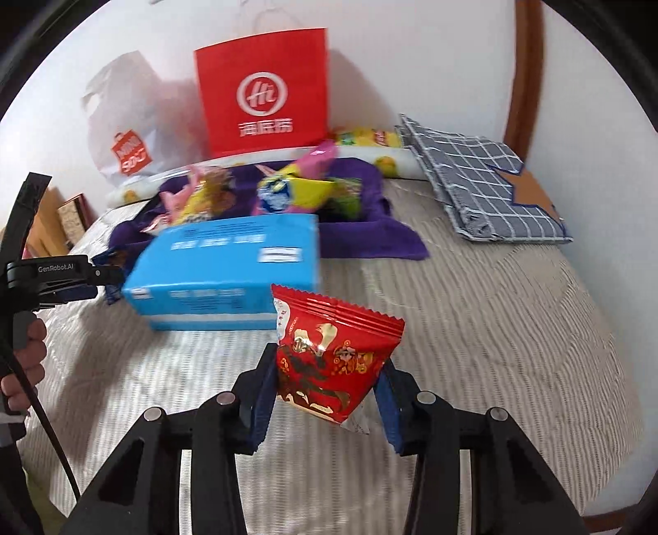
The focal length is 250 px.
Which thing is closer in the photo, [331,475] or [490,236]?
[331,475]

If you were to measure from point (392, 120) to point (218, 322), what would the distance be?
0.530m

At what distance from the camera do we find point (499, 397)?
14.6cm

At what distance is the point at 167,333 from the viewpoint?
0.627 ft

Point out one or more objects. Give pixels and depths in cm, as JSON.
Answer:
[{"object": "red snack packet", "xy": [333, 358], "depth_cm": 9.4}]

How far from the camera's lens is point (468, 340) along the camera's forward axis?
18.5 centimetres

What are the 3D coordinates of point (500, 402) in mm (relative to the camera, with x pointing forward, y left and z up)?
(143, -133, -88)

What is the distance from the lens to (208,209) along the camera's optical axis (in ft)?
0.837

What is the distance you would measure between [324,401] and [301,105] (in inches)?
16.91

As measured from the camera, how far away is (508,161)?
1.190 ft

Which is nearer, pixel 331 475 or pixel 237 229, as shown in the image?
pixel 331 475

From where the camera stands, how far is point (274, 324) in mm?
189

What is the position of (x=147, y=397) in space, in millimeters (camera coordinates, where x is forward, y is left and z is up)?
(148, 139, -87)

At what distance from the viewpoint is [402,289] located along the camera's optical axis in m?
0.226

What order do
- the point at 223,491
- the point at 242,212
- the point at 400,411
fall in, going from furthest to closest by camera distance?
the point at 242,212 → the point at 400,411 → the point at 223,491

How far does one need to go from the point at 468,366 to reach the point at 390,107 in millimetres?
521

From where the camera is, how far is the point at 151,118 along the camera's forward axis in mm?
298

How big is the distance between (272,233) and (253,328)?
75 mm
